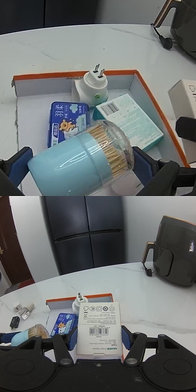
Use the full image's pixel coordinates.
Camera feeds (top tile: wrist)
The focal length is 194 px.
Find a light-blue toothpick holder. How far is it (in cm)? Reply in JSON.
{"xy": [67, 173], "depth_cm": 11.4}
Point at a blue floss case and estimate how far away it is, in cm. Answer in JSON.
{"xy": [68, 121], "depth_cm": 27.5}
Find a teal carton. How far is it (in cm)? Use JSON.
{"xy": [131, 124], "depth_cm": 28.8}
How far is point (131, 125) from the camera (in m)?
0.287
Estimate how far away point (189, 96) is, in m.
0.151
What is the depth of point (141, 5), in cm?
98.7
